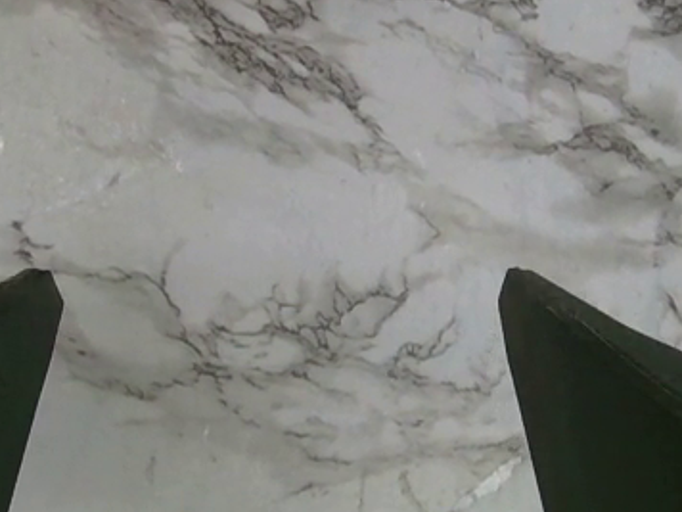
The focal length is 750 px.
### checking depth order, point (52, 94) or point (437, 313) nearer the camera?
Point (52, 94)

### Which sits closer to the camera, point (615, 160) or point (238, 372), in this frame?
Point (238, 372)

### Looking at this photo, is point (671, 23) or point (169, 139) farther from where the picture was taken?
Point (671, 23)

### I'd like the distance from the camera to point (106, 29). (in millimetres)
259 millimeters

